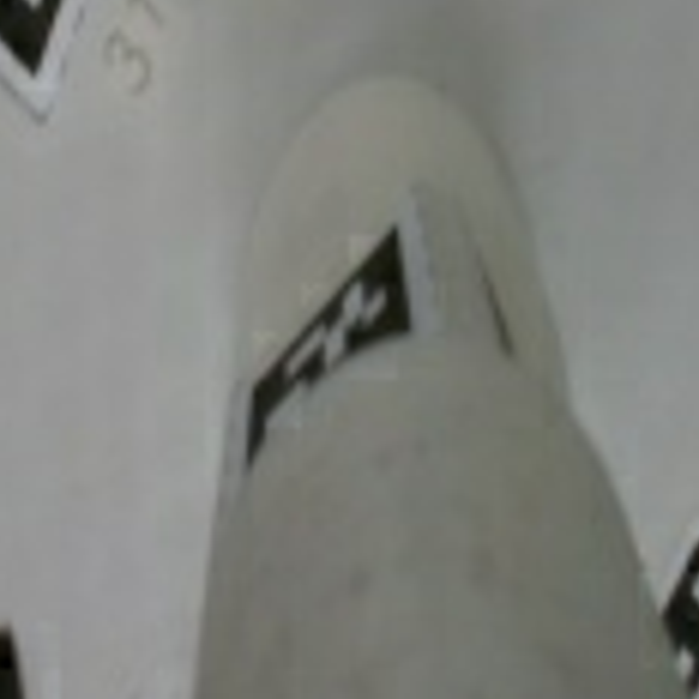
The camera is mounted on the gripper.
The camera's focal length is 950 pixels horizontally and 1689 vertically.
For the surface at (310, 575) and the surface at (683, 340), whose distance to the camera is larger?
That would be the surface at (683, 340).

Can you tell if the surface at (653, 515) is more than 20 centimetres away from the camera? Reply YES or NO.
NO

Quick sanity check: the surface at (316, 310) more than 4 centimetres out from the camera? Reply YES or NO.
YES

Camera distance of the surface at (659, 599)?
Somewhere near 15.1 centimetres.

Say the depth of the surface at (45, 659).
It's about 15.0 centimetres away.

